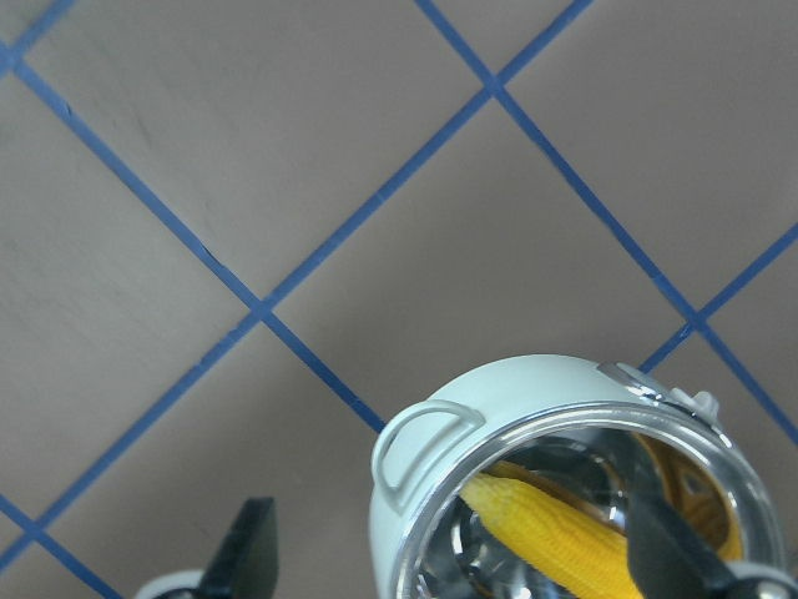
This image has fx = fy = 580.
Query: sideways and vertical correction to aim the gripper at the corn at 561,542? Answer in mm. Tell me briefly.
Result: Just 88 mm right and 115 mm down.
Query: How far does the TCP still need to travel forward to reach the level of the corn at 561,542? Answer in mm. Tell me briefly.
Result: Still 192 mm.
